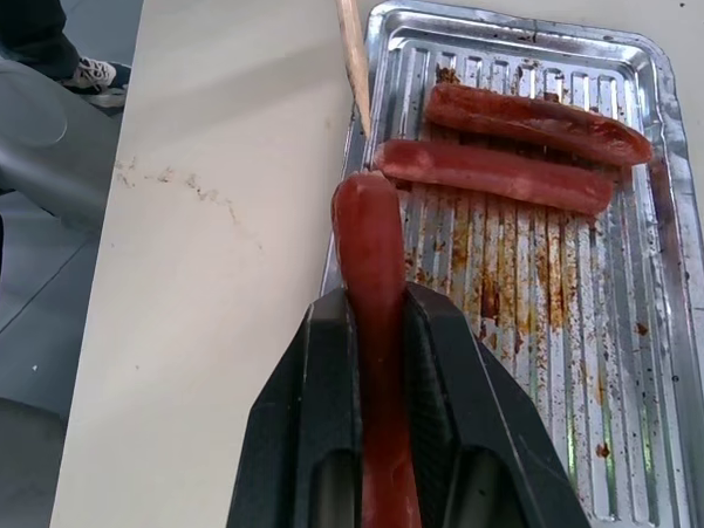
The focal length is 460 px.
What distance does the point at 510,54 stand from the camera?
22.2cm

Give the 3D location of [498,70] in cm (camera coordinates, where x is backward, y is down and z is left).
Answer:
(-21.9, -9.3, -7.0)

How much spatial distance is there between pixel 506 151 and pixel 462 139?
0.020 meters

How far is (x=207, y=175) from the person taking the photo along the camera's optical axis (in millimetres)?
195

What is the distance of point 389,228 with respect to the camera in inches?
3.56

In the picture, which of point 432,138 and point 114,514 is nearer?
point 114,514

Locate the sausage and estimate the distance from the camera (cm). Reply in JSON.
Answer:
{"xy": [373, 292], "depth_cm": 8.8}

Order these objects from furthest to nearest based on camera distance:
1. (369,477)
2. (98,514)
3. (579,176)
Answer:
(579,176), (98,514), (369,477)

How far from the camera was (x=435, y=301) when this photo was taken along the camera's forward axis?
0.272 ft

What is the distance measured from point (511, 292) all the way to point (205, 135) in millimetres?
145

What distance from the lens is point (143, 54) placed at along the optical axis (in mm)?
209

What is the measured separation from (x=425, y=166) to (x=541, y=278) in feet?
0.214

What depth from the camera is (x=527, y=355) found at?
17.6 centimetres

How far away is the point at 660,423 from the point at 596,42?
174 millimetres

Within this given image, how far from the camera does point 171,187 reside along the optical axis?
191 mm

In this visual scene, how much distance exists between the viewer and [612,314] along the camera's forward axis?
182 mm

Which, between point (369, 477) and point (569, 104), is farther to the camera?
point (569, 104)

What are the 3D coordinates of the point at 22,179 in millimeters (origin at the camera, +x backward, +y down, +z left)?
(-340, -63, 245)
